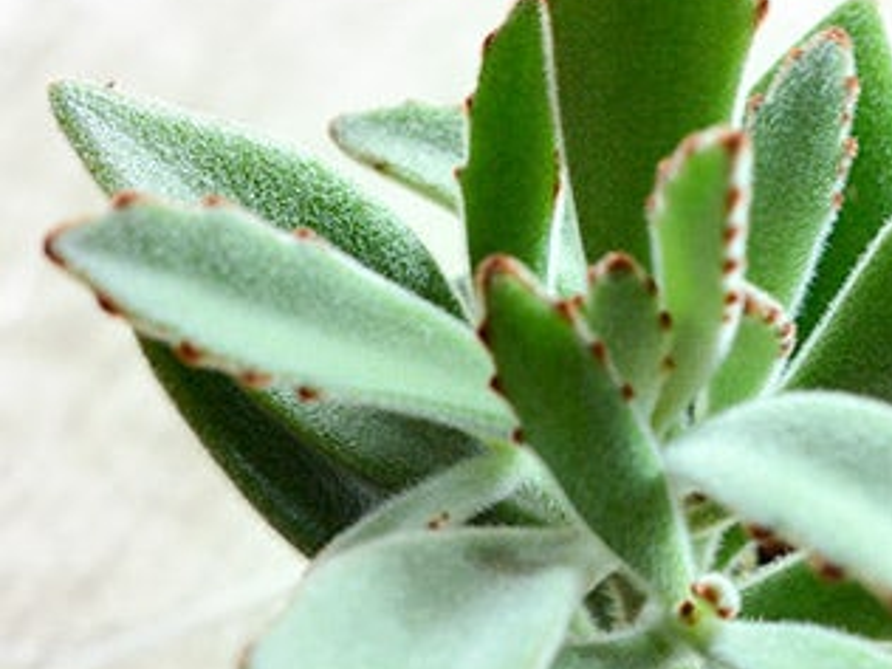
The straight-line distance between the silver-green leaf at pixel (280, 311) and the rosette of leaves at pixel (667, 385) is 4.8 centimeters.
